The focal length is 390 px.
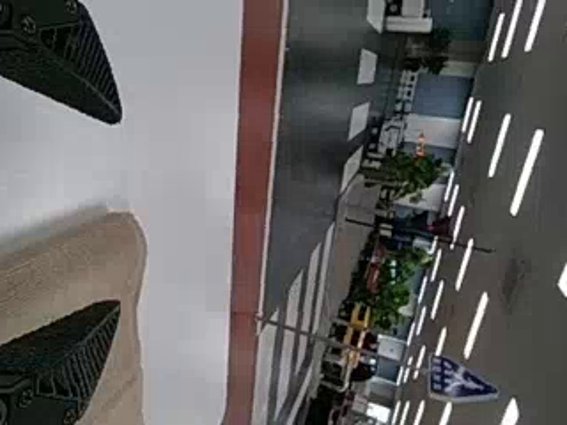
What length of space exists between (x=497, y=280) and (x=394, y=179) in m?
3.328

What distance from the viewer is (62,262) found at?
0.952 feet

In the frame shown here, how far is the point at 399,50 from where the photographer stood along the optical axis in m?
11.099

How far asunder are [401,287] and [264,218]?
8.717 meters

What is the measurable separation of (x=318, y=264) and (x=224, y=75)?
568.9 centimetres

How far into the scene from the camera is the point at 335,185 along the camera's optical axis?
626.2 centimetres

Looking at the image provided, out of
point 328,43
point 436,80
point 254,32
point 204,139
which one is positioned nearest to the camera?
point 204,139

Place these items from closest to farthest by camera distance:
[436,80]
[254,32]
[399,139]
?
[254,32] → [399,139] → [436,80]

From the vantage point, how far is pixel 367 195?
9467 mm

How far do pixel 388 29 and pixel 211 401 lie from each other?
905.1 centimetres

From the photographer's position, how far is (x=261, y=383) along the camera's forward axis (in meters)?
4.230

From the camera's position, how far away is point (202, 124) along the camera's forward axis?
0.465 meters

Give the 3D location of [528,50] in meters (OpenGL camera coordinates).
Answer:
(4.468, 2.960, -7.081)

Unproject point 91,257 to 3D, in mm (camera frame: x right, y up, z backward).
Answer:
(-162, -38, -316)

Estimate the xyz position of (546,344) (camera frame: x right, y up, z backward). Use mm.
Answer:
(2647, -1330, -3932)

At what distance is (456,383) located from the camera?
298.7cm

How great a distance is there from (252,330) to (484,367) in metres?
4.040

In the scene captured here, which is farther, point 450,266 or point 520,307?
point 450,266

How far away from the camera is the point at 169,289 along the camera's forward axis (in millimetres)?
470

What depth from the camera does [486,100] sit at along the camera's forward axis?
10.506 meters

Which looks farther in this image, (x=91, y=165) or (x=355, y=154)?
(x=355, y=154)

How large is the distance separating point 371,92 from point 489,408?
5.881 meters

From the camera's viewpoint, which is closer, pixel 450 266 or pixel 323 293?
pixel 323 293
